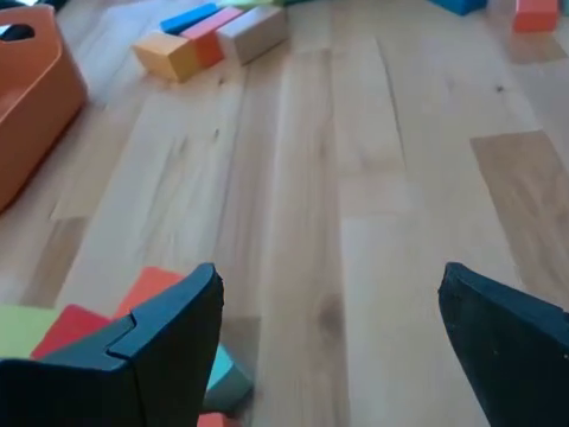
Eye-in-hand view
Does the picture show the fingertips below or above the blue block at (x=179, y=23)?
below

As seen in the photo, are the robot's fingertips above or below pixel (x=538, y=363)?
above

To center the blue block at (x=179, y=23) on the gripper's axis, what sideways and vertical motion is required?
left 128 millimeters; up 107 millimeters

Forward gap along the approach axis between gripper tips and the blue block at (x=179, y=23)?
331 millimeters

